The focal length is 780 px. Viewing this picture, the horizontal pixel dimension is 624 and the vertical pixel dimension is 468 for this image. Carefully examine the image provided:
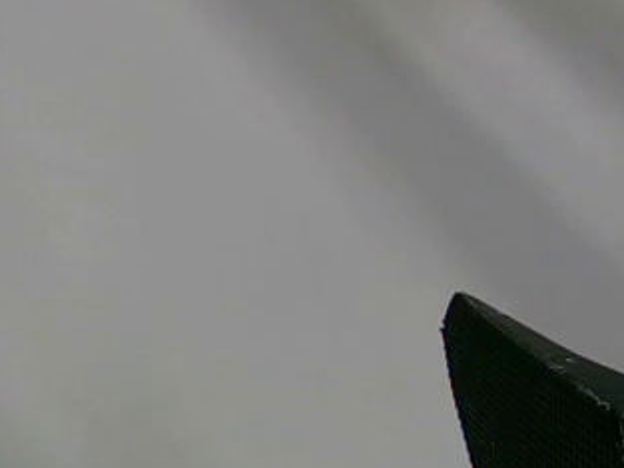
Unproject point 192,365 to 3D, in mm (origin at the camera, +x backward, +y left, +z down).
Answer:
(-355, 55, 60)

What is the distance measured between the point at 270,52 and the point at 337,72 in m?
0.043

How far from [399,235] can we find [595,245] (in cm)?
11.5

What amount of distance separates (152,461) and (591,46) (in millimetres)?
411

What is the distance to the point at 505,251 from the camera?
0.436 m

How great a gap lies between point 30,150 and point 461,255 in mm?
235

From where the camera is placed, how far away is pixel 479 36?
1.750ft

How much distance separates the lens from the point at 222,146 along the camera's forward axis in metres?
0.429

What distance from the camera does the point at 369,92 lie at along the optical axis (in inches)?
18.88

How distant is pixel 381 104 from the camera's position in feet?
1.563

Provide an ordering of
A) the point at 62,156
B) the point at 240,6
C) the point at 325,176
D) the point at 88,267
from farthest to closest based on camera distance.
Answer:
1. the point at 240,6
2. the point at 325,176
3. the point at 62,156
4. the point at 88,267

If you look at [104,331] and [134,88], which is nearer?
[104,331]

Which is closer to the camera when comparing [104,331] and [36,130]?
[104,331]

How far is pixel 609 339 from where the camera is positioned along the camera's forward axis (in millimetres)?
421

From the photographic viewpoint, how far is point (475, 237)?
0.436 m

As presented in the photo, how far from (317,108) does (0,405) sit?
0.804 feet

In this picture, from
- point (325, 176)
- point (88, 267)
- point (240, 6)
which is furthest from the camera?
point (240, 6)

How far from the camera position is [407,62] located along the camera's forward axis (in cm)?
50.2

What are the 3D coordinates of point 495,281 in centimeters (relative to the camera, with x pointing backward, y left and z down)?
(-42.3, -9.5, 2.5)

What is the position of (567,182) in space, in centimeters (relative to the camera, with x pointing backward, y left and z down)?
(-47.6, -14.8, -3.1)

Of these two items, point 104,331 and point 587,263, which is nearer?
point 104,331

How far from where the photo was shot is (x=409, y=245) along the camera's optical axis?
1.386ft

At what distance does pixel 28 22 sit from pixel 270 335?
240 mm
